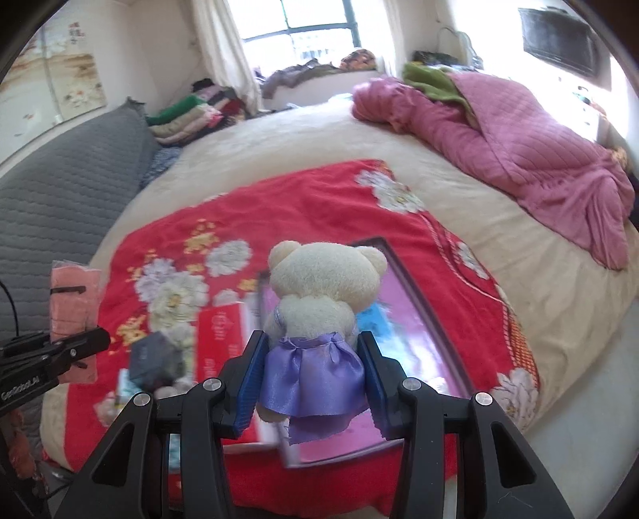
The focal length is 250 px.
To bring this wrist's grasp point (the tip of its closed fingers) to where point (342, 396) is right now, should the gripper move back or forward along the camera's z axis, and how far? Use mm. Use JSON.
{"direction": "back", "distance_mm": 39}

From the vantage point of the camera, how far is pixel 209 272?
481mm

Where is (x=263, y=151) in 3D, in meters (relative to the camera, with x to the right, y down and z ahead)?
(-0.213, -0.503, 0.921)

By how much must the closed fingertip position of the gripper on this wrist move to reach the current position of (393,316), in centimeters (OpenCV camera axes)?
(11.0, 2.5, 20.6)

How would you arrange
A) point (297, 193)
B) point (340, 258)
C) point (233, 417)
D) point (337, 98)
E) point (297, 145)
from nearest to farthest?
1. point (233, 417)
2. point (340, 258)
3. point (297, 193)
4. point (297, 145)
5. point (337, 98)

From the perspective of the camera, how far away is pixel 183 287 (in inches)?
18.29

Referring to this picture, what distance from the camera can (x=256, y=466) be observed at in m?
0.23

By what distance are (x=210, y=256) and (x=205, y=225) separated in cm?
12.7

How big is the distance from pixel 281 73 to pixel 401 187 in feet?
8.45

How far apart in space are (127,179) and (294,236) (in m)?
1.23

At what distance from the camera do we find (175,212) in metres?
0.67

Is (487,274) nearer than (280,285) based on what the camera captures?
No

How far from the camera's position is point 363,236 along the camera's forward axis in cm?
45.5

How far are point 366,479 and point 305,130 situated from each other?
122.9 cm

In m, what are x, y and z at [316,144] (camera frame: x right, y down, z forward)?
(0.005, -0.495, 0.858)

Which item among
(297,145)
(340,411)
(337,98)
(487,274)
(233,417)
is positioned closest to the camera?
(233,417)

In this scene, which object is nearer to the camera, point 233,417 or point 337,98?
point 233,417

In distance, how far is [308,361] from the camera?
99mm

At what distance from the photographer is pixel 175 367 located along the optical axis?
32.7 centimetres

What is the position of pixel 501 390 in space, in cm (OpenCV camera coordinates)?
(23.7, 14.8, 21.9)

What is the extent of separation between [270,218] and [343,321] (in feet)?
1.59

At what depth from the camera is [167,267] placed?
0.53m

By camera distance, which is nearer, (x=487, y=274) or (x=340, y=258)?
(x=340, y=258)

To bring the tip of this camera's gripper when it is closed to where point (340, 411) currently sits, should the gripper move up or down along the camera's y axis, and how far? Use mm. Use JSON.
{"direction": "down", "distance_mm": 19}

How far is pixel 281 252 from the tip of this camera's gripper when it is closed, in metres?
0.05

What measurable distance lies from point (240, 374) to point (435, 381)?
10.52 inches

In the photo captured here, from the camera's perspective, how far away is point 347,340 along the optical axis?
0.11 metres
